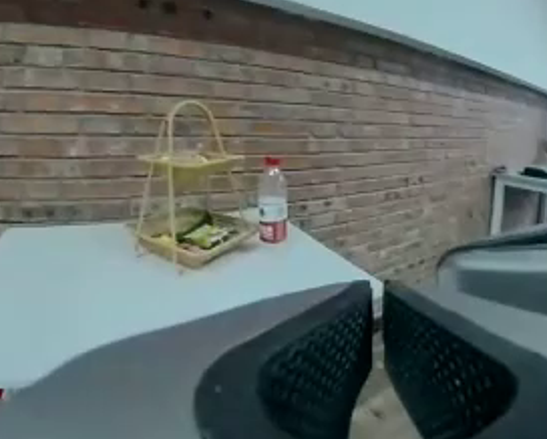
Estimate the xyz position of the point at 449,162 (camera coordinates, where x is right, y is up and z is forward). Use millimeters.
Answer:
(947, 281, 1456)

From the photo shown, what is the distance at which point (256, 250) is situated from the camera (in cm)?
77.7

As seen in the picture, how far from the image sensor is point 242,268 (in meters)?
0.69

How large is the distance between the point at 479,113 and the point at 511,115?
0.50 metres

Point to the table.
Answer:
(69, 299)

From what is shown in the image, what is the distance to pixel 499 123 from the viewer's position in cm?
159.9

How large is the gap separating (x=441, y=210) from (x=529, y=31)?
4.866 feet

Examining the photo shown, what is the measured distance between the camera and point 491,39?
1169 mm

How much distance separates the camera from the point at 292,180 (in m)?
1.12

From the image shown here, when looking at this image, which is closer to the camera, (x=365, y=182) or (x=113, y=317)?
(x=113, y=317)

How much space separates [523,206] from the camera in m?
2.03

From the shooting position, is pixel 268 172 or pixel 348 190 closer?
pixel 268 172

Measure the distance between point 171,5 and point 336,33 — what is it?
597 millimetres

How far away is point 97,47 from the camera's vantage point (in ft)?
2.50

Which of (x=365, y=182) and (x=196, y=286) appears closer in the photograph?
(x=196, y=286)

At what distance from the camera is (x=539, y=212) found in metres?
2.24

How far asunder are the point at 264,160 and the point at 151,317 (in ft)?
2.15

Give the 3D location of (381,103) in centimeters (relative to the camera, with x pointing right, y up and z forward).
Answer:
(44.2, 48.2, 116.7)
